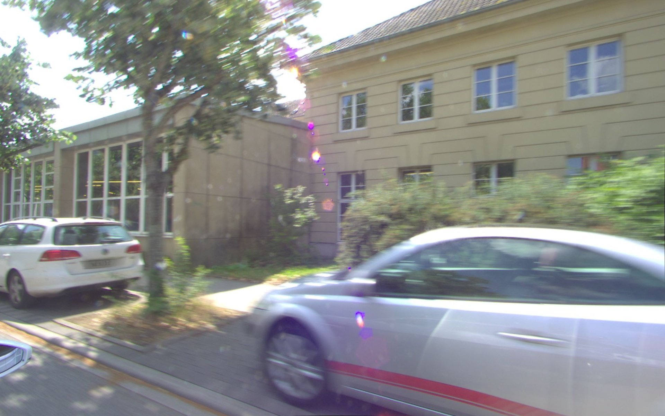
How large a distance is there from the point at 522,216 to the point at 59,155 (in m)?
16.0

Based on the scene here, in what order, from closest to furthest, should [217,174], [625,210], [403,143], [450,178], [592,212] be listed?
[592,212] < [625,210] < [217,174] < [450,178] < [403,143]

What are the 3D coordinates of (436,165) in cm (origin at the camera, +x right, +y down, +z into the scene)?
(360, -163, 1178)

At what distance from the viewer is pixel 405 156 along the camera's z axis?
12408 mm

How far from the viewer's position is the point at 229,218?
34.8ft

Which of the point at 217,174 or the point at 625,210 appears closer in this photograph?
the point at 625,210

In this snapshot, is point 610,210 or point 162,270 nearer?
point 162,270

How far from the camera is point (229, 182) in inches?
417

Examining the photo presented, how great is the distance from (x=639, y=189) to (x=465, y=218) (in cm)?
269

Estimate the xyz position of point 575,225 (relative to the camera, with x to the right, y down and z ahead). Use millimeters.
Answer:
(3643, 162, 5113)

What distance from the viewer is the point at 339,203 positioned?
14.0 metres

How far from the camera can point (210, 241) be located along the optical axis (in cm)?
1001

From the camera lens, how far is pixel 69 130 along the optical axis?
506 inches

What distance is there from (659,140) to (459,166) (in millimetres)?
4977

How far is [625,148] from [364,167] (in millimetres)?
7787

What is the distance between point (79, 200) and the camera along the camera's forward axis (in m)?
13.7

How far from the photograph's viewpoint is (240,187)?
1105 cm

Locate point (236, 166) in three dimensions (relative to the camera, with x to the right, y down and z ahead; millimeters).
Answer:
(-3091, -1480, 10871)

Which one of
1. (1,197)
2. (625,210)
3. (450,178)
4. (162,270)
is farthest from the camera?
(1,197)

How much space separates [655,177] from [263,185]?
10.0m

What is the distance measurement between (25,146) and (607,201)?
49.9ft

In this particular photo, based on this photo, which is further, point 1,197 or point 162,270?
point 1,197

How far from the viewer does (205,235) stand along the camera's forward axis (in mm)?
9859
